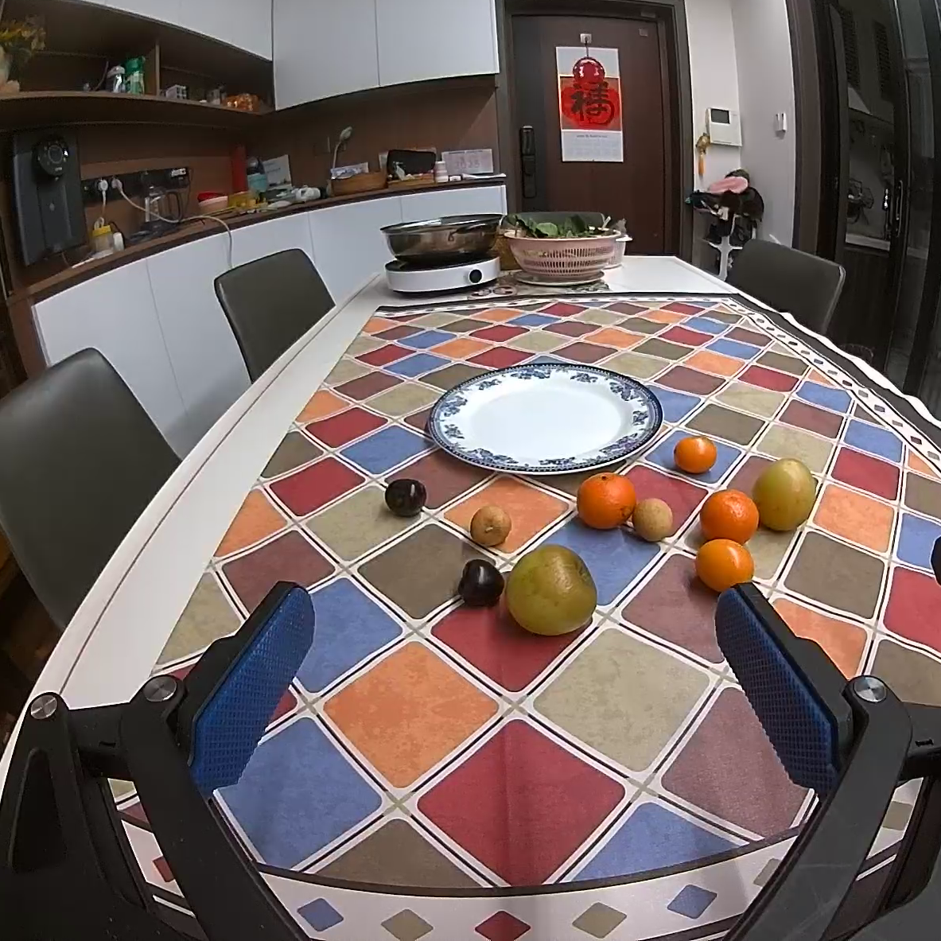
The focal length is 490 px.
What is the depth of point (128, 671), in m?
0.217
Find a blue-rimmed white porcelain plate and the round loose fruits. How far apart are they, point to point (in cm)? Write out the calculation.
Blue-rimmed white porcelain plate: at (620, 393), depth ≈ 49.3 cm
Round loose fruits: at (550, 589), depth ≈ 23.5 cm
Difference across the image ≈ 15.6 cm
Depth difference = 49.3 - 23.5 = 25.8 cm
Straight-line distance = √(difference across the image² + depth difference²) = √(15.6² + 25.8²) = 30.1 cm
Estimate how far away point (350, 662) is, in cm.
24.2
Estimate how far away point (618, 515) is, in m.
0.314
